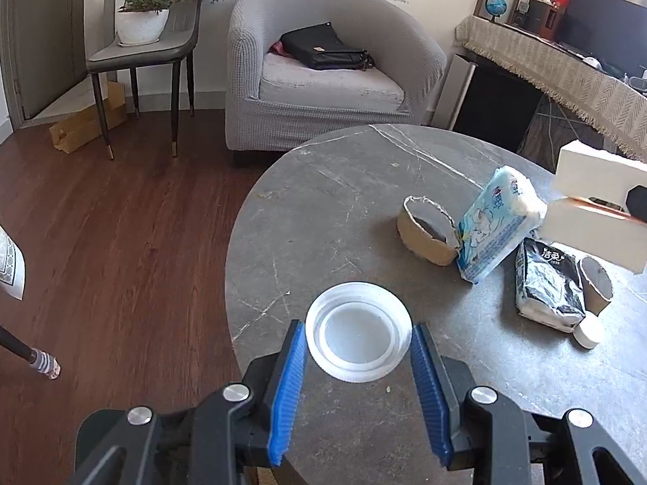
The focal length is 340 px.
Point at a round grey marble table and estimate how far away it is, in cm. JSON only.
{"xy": [339, 190], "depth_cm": 27.7}
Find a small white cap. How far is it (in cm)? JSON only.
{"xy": [588, 333], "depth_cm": 20.3}
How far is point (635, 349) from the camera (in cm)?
21.2
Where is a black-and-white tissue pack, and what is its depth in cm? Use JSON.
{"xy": [546, 285], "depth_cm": 21.8}
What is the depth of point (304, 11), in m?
1.125
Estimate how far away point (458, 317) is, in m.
0.206
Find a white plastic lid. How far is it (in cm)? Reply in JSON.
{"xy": [358, 340], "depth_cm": 12.2}
